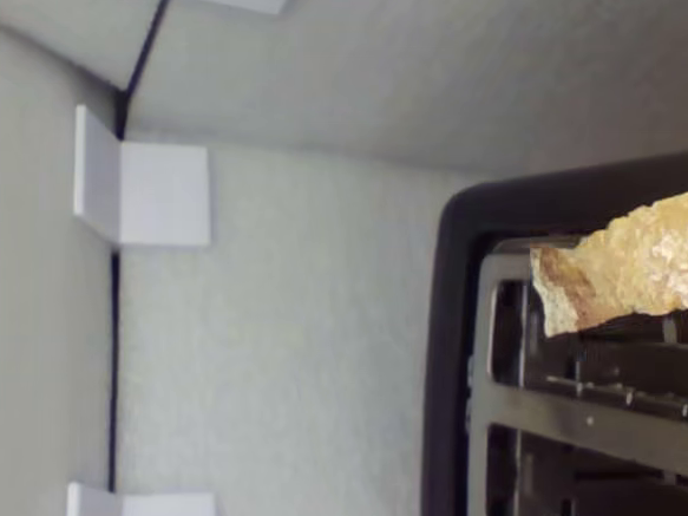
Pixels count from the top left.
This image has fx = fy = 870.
As far as I can tell, the spot at pixel (398, 90) is 60.3 centimeters from the camera.
Measured in 3D, the distance from the spot at pixel (303, 413) to the spot at pixel (478, 162) is 26.5 centimeters.
The camera sees the spot at pixel (292, 98) at a depth of 60.3 centimeters.
In terms of distance to the camera, between the spot at pixel (478, 162) and the spot at pixel (163, 273) the larger belongs to the spot at pixel (478, 162).
As the crow flies, the spot at pixel (398, 90) to the spot at pixel (635, 507) is 30.0 centimeters.
A string stretched from the spot at pixel (292, 98) to the spot at pixel (163, 273) would measure 15.2 centimeters.
The spot at pixel (635, 507) appears at a camera distance of 48.5 centimeters.
From the lens, the spot at pixel (176, 269) is about 58.8 centimeters away.
